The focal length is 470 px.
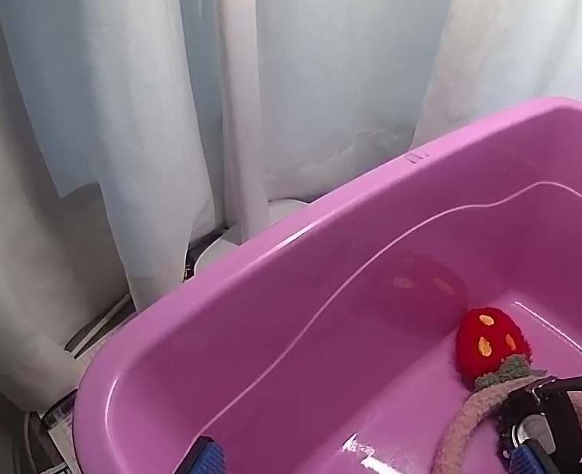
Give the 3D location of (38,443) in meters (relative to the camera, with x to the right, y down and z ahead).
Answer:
(-0.220, 0.157, 0.324)

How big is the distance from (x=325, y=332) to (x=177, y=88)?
0.179 m

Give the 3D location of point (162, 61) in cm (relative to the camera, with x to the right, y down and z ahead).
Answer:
(-7.8, -10.5, 25.7)

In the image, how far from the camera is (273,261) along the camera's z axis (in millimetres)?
181

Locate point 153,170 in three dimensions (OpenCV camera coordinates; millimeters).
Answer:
(-86, -44, 283)

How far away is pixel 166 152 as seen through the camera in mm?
287

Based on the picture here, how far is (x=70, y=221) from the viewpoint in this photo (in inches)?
13.55

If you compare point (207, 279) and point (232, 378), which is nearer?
point (207, 279)

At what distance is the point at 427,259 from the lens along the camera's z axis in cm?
26.3

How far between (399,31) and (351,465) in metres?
0.351

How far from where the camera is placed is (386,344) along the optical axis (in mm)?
282

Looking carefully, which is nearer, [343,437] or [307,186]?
[343,437]

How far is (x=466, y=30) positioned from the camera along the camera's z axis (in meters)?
0.298

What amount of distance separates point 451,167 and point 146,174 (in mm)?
178

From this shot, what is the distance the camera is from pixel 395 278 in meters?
0.251

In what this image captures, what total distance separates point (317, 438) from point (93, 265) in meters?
0.237

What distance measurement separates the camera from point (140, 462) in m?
0.133

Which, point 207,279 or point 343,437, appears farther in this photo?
point 343,437

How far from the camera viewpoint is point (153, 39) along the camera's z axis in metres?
0.242

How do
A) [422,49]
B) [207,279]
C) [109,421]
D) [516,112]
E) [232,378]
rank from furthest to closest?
[422,49] → [516,112] → [232,378] → [207,279] → [109,421]

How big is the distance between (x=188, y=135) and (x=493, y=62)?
243 millimetres

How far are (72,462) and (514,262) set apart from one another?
392 mm

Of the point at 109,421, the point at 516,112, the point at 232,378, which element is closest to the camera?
the point at 109,421
